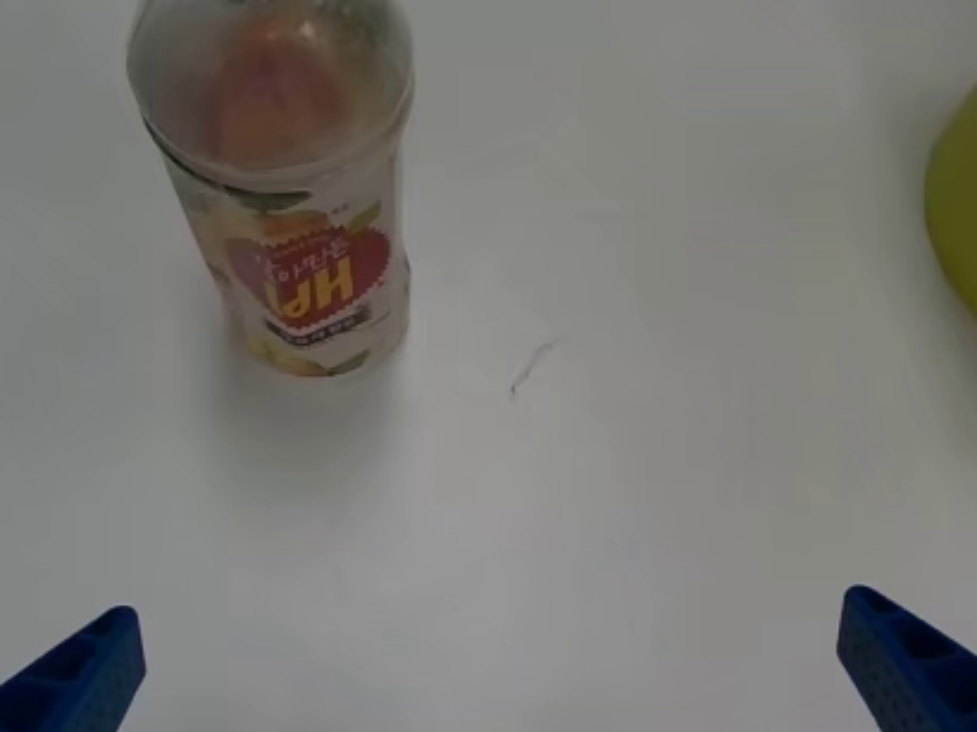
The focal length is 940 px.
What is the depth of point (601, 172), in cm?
38.9
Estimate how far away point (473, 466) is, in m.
0.334
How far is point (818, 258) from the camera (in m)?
0.389
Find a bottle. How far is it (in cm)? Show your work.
Location: (279, 91)
Edge pixels: (129, 76), (411, 76)
Size in pixels = 411 - 129 = 282 px
Real size ≈ 6.3 cm
Distance from the camera = focal length · real size / size in pixels = 940 · 6.3 / 282 = 21.0 cm
